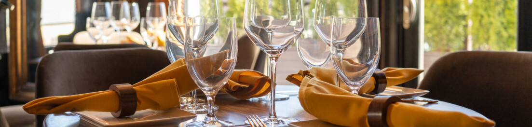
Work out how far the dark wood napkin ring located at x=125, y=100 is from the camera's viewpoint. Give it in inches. 47.3 in
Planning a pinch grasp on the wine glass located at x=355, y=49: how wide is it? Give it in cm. 8.2 cm
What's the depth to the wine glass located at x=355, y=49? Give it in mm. 1227 mm
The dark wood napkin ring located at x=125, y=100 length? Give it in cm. 5.2 cm
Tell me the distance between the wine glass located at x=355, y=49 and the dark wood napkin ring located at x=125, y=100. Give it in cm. 38.8 cm
